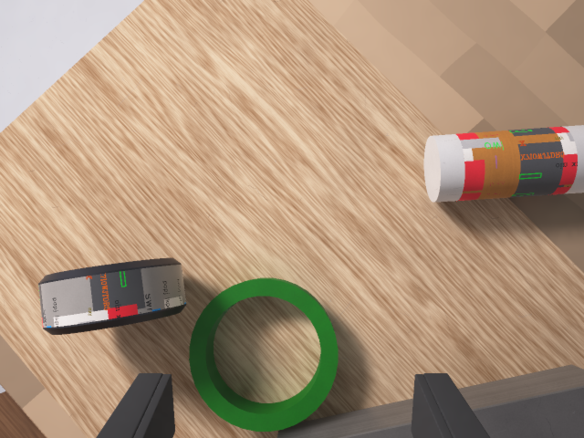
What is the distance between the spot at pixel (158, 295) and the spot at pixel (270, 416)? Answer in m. Around 0.110m
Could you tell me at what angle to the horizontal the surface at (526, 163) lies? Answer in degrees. Around 11 degrees
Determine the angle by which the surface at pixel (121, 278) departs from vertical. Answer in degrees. Around 62 degrees
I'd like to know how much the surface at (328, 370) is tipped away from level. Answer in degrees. Around 0 degrees
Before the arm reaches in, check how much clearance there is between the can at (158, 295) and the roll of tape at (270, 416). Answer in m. Around 0.012m
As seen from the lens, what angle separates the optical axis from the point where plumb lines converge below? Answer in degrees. Around 6 degrees
